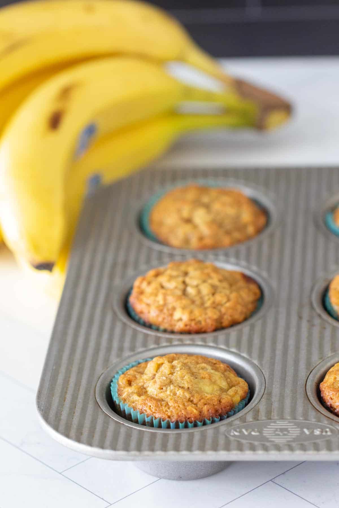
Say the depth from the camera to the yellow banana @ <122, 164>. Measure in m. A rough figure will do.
0.75
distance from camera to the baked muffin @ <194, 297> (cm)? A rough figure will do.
57
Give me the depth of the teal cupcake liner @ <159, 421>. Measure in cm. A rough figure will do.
50
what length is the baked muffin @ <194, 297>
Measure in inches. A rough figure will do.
3
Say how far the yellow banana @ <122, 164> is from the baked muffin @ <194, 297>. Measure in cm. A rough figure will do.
20
